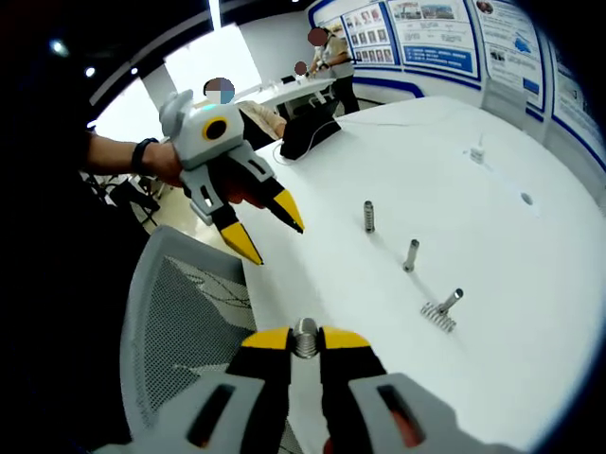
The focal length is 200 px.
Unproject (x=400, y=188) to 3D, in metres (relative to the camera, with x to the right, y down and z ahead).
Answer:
(0.182, -0.089, 0.352)

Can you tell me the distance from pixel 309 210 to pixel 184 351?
323 millimetres

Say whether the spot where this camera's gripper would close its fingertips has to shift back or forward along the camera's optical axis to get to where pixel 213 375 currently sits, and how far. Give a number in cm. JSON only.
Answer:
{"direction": "back", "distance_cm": 7.5}

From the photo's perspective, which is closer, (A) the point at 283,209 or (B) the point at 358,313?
(A) the point at 283,209

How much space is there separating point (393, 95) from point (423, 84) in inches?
27.47

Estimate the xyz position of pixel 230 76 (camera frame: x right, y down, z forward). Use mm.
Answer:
(-1502, -3124, 2794)

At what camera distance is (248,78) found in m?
2.953

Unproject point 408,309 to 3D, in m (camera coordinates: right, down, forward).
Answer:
(0.129, 0.096, 0.216)

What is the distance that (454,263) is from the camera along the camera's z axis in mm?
228

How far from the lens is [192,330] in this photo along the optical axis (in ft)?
0.732

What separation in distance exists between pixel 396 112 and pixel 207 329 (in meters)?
0.877

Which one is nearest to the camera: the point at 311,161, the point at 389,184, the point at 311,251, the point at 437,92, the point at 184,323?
the point at 184,323

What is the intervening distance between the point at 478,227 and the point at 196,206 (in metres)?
0.407

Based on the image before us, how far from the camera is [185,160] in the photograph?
16.2 cm

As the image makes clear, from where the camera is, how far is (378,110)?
0.661 metres

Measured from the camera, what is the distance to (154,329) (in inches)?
6.85

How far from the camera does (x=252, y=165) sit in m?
0.207

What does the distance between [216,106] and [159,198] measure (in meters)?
4.129

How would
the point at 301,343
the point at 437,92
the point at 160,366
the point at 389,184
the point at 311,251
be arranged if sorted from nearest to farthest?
the point at 301,343 < the point at 160,366 < the point at 311,251 < the point at 389,184 < the point at 437,92

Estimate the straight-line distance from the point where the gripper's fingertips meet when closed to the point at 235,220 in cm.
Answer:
12.0

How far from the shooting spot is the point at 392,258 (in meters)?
0.269

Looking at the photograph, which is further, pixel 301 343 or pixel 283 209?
pixel 283 209

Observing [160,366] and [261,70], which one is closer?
[160,366]

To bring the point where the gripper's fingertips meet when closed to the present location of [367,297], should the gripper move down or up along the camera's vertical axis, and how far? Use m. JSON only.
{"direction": "down", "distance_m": 0.021}

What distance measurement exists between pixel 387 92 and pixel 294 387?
11.379 feet

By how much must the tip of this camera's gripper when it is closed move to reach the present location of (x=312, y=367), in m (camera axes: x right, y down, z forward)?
(0.004, 0.101, 0.078)

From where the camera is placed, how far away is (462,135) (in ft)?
1.382
